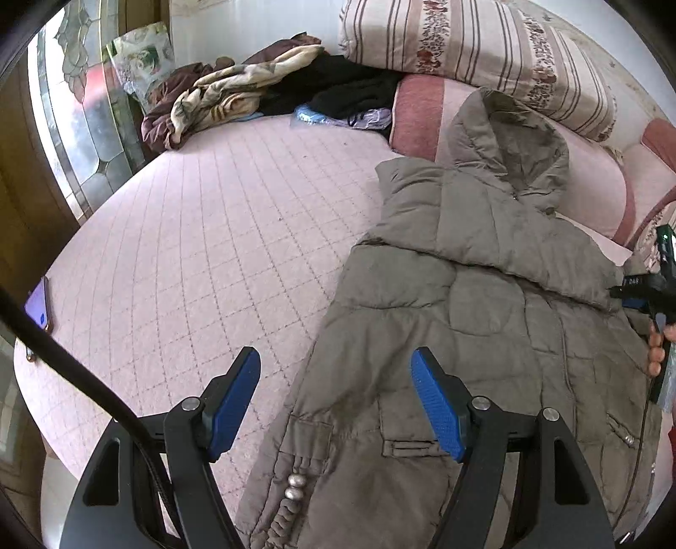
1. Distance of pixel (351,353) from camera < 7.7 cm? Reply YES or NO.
NO.
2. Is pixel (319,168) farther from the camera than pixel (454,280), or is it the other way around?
Pixel (319,168).
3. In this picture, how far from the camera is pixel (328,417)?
15.2 cm.
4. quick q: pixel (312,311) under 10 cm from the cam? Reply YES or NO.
NO.
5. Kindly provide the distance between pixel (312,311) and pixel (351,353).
8.0 cm.
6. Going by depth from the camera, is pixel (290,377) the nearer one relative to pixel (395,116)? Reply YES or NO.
YES.
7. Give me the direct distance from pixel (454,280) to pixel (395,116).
49.3 cm.
